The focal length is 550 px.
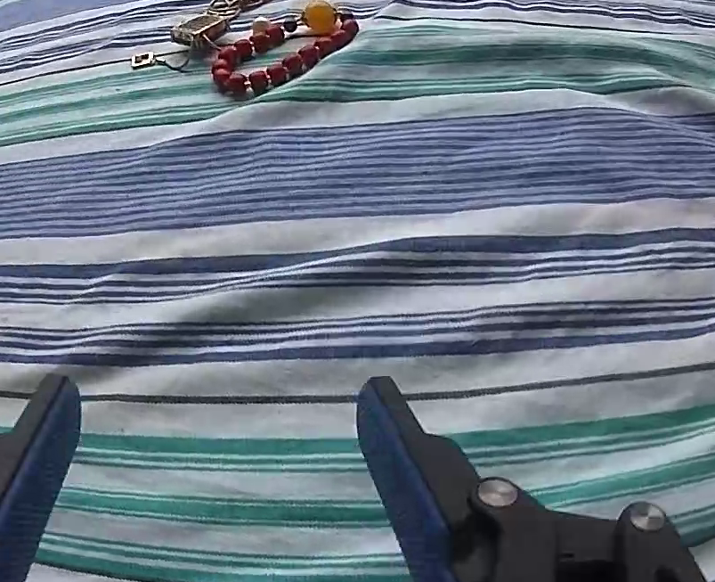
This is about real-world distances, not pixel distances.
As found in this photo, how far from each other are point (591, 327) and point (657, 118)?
0.118 m

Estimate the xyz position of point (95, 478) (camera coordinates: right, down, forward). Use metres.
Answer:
(-0.080, 0.062, 0.154)

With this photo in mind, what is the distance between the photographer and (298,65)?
24.5 cm

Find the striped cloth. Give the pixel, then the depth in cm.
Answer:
[402,191], 20.7 cm

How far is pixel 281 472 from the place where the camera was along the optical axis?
6.12 inches

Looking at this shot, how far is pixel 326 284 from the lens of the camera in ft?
0.610

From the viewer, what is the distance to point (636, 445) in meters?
0.153

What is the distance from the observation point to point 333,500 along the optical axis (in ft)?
0.496

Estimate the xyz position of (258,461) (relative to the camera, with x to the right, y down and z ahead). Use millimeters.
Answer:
(-28, 51, 158)

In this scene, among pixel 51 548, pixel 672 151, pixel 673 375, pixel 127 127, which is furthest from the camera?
pixel 127 127

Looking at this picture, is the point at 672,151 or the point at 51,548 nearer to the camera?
the point at 51,548

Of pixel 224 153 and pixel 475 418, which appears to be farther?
pixel 224 153

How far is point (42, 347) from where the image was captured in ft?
0.581

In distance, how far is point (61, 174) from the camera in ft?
0.736

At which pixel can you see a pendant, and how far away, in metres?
[215, 21], 0.258 metres

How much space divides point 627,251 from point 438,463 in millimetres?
137

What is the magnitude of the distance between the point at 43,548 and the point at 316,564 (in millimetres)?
87

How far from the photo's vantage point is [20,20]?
310 millimetres

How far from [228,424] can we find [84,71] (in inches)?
9.00

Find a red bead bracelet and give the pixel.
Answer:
[280,58]
